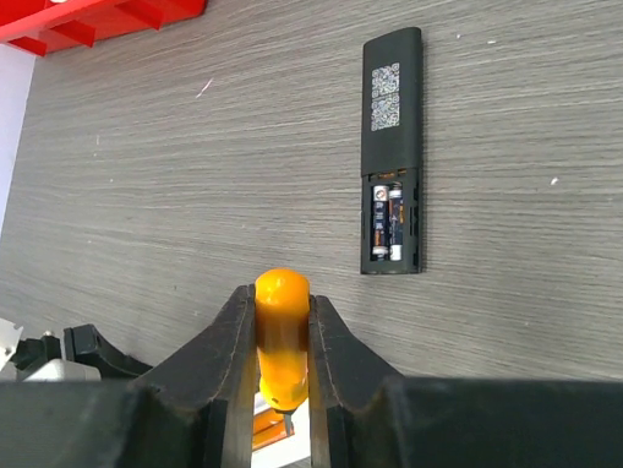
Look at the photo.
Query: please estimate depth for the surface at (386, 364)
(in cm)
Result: 8.8 centimetres
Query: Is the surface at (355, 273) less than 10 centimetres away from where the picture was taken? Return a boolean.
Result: false
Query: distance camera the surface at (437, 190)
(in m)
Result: 0.284 metres
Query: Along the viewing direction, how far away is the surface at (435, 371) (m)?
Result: 0.267 metres
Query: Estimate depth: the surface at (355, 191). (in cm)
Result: 31.8 centimetres
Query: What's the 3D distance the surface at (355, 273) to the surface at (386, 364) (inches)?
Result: 8.7 inches
